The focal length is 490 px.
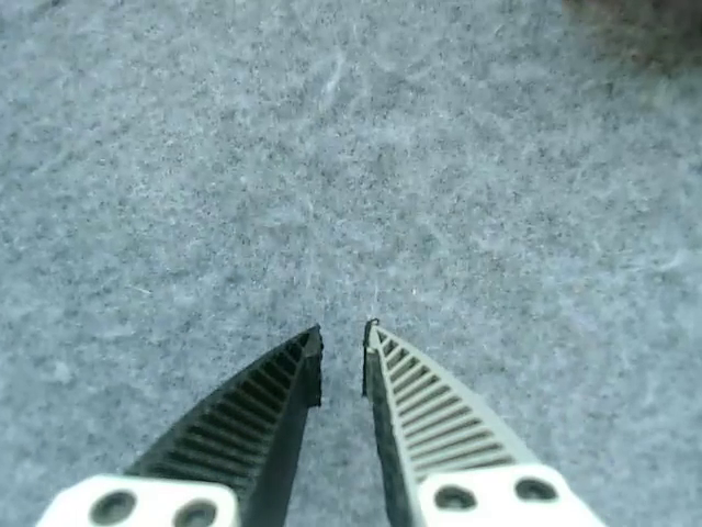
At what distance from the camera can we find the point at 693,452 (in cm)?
12.8

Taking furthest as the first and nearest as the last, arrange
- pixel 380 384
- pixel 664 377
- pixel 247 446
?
pixel 664 377, pixel 380 384, pixel 247 446

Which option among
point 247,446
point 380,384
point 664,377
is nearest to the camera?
point 247,446

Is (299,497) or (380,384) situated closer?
(380,384)

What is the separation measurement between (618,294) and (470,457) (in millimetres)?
74

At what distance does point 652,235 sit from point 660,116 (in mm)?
34

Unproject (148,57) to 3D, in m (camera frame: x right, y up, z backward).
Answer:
(-0.061, 0.061, -0.149)

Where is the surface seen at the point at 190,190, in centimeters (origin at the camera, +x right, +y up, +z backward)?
(-4.7, 2.1, -14.3)

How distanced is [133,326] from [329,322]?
5.5cm

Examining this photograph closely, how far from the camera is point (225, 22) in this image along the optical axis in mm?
148

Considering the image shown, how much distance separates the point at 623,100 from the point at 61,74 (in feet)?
0.54

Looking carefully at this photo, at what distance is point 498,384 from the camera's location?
132 mm

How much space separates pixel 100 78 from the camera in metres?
0.15

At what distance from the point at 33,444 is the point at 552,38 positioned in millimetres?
186

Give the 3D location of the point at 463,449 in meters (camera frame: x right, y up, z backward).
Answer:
(0.019, -0.032, -0.086)

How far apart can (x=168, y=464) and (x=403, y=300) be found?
0.07m

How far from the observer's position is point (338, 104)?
0.470 feet

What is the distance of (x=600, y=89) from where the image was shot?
140mm

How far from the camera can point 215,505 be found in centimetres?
7.2

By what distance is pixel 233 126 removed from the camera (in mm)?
144

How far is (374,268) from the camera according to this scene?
0.451 ft

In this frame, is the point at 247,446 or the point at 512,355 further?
the point at 512,355
